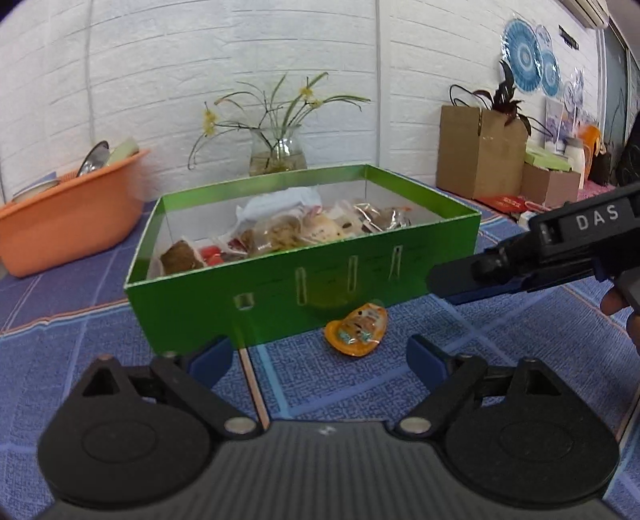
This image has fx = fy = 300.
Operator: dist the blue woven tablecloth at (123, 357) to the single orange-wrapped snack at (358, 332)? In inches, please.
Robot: Best guess: 7.1 in.
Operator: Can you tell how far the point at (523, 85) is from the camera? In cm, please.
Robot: 78.5 cm from the camera.
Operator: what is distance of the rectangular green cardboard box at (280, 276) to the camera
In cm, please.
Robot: That's 18.1 cm.
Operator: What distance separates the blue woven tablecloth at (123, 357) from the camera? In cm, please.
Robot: Looks like 18.1 cm.
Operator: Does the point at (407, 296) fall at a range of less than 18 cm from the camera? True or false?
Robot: False.
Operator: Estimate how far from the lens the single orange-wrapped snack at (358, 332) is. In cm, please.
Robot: Roughly 19.3 cm from the viewpoint.
